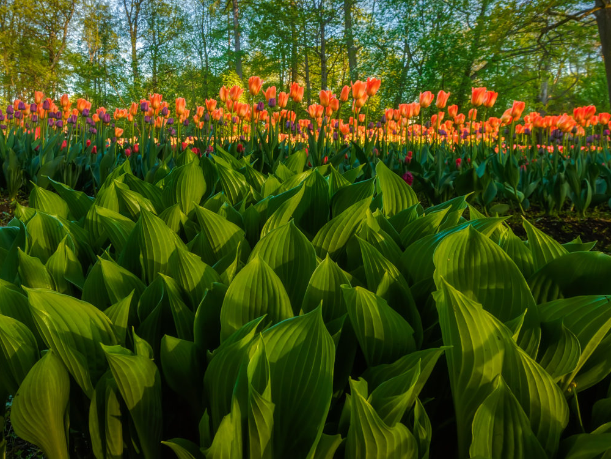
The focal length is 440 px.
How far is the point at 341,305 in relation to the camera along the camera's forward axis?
0.87 meters

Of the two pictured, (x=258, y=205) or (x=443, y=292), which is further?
(x=258, y=205)

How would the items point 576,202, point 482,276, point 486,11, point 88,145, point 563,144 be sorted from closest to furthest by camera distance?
point 482,276 → point 576,202 → point 88,145 → point 563,144 → point 486,11

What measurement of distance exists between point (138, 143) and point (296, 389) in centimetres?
517

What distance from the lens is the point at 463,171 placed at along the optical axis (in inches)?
171

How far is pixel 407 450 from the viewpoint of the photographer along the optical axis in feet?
2.16

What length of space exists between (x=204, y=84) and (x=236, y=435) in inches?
1238

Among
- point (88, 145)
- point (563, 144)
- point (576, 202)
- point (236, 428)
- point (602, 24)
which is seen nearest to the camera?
point (236, 428)

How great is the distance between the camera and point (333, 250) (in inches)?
47.8

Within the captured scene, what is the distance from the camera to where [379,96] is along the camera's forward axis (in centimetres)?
2089

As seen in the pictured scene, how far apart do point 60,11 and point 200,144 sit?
3550 cm

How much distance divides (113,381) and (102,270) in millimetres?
260

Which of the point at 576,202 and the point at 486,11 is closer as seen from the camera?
the point at 576,202

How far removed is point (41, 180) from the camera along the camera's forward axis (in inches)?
171

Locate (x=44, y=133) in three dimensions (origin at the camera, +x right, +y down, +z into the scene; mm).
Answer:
(-3669, -1343, 6193)

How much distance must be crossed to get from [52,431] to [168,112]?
479 centimetres

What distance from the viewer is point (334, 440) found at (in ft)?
2.16

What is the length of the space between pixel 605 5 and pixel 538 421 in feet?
53.8

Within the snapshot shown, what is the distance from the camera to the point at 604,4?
13.3 m

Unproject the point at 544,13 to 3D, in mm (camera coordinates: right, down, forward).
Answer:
(7699, -6955, 14403)

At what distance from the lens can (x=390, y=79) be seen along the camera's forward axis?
20.4 m

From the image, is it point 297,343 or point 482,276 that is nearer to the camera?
point 297,343

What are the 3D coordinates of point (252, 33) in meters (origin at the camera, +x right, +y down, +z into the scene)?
(-3.09, -11.45, 25.93)
